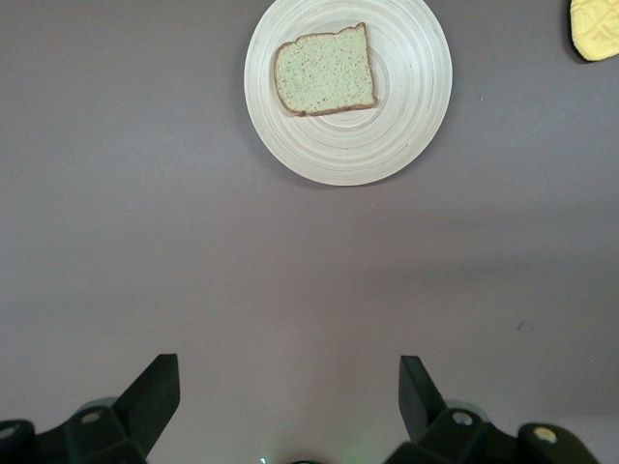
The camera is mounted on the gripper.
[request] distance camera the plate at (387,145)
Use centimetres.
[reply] Approx. 57.2 centimetres.
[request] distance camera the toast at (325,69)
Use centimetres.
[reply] Approx. 54.5 centimetres.
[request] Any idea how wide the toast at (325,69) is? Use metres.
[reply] Approx. 0.142 metres.
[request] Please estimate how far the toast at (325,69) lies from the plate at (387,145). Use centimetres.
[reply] Approx. 14.5 centimetres.
